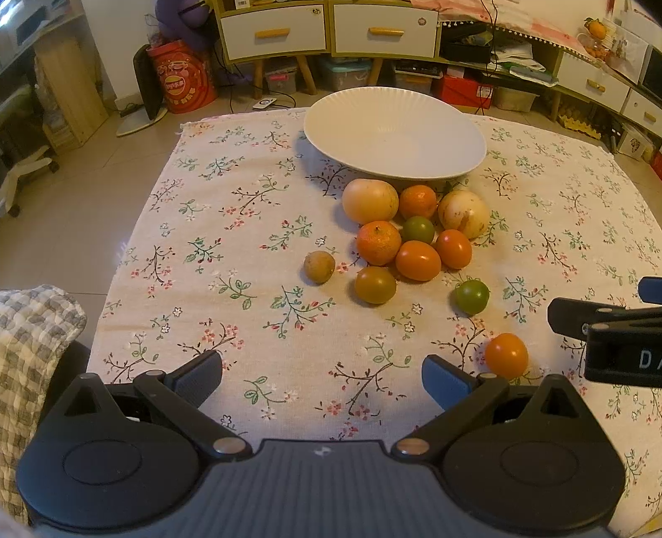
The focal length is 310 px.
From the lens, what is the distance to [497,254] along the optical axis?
0.266m

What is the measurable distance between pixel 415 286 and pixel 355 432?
126 mm

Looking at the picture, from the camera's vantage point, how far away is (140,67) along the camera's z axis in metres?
0.855

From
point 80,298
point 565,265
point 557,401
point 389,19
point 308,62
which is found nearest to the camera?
point 557,401

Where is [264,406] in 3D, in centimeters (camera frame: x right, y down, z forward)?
(-4.6, 9.5, 19.8)

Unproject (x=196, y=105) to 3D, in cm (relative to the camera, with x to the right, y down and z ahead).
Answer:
(-56.4, -70.3, 110.4)

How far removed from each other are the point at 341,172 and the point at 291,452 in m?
0.302

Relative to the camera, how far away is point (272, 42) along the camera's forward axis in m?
0.874

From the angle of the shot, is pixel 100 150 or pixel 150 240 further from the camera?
pixel 100 150

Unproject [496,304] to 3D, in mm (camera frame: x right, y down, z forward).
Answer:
(143, 29, 240)

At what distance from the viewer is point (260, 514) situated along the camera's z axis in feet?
0.121

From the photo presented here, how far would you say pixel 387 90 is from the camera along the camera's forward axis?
0.376 meters

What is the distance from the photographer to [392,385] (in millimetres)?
205

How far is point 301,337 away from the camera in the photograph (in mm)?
228

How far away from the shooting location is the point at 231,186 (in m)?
0.323

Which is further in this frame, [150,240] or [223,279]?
[150,240]

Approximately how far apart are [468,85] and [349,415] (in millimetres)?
1243

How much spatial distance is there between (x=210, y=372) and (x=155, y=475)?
92mm

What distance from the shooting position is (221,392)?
20.3 cm

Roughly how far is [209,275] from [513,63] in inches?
50.16

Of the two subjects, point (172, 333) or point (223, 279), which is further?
point (223, 279)

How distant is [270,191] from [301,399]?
212 mm

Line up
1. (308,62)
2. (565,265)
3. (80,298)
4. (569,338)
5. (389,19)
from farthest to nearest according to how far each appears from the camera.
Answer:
(308,62) → (389,19) → (80,298) → (565,265) → (569,338)
